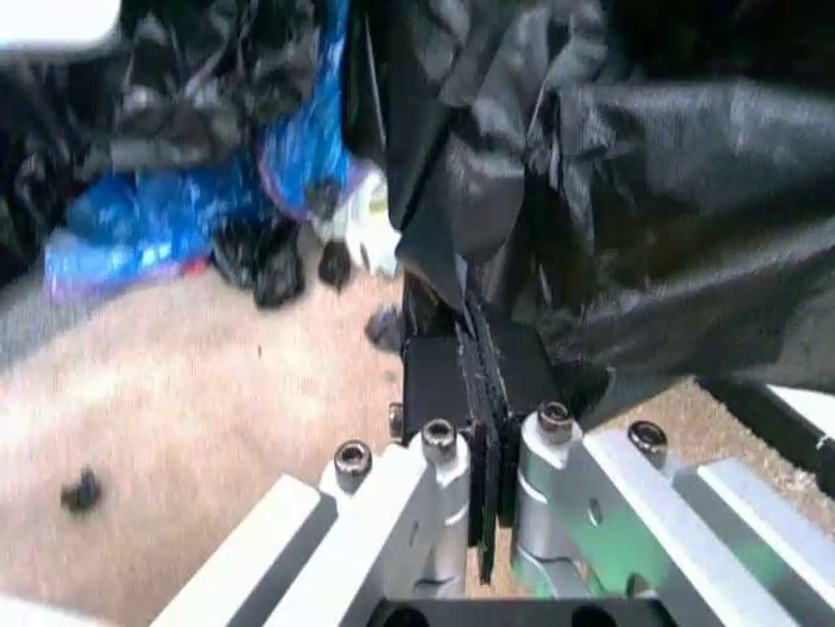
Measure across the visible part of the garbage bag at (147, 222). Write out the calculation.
Real size: about 33.1 cm
Opposite edges: (46, 250), (261, 192)
Size in the image = sqrt((261 - 46)^2 + (250 - 192)^2) = 223 px
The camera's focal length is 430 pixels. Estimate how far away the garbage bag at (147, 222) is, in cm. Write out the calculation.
Depth = focal length * real size / size in the image = 430 * 33.1 / 223 = 63.8 cm
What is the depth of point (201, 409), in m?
0.551
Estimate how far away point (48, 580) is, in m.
0.452
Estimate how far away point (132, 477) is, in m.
0.506
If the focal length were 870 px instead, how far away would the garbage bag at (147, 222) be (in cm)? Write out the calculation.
Depth = focal length * real size / size in the image = 870 * 33.1 / 223 = 129.1 cm
